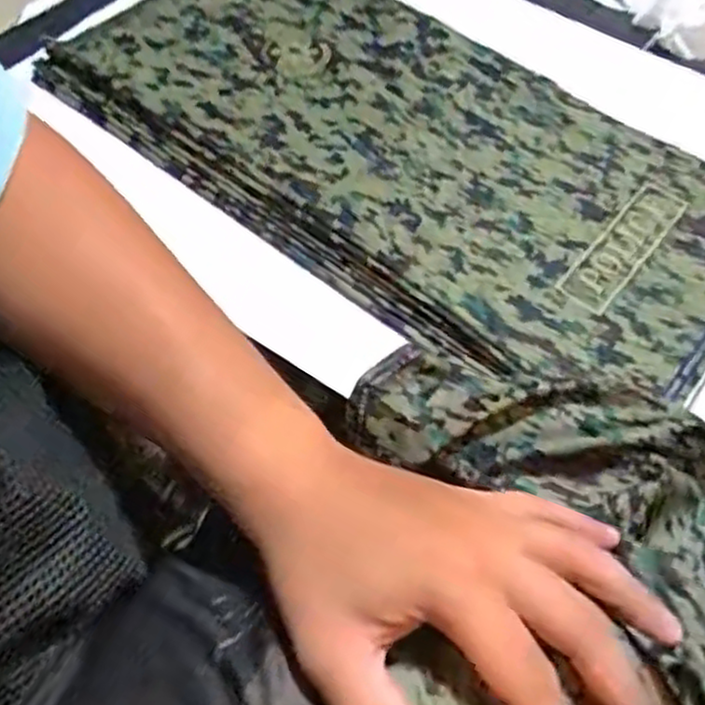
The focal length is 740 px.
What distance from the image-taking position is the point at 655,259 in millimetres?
500

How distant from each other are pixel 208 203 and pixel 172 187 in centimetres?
3.2

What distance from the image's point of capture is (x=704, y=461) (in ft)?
1.313

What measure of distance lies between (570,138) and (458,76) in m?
0.108

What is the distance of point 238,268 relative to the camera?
51.5 centimetres

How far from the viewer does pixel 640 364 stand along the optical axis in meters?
0.451

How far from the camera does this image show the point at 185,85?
0.575 meters

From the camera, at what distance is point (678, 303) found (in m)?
0.481

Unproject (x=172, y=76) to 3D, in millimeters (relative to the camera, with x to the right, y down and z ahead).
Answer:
(-143, -219, 590)

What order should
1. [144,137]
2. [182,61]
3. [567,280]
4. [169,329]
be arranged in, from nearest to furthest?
[169,329], [567,280], [144,137], [182,61]

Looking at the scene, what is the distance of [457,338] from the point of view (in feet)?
1.486

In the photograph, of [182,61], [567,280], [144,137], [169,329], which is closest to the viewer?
[169,329]

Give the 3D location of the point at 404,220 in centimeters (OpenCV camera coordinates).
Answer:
(3.6, -9.1, 51.4)

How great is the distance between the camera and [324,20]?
0.646 metres

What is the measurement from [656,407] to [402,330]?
15.4 cm

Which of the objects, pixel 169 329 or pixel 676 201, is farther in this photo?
pixel 676 201

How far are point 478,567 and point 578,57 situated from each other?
0.577 metres

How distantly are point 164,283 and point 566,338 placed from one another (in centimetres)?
25.0

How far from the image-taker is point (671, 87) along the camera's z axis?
0.640 m

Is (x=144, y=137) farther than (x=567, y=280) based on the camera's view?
Yes

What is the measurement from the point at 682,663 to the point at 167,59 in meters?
0.556

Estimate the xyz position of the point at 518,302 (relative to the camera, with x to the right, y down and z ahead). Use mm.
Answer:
(106, -32, 477)
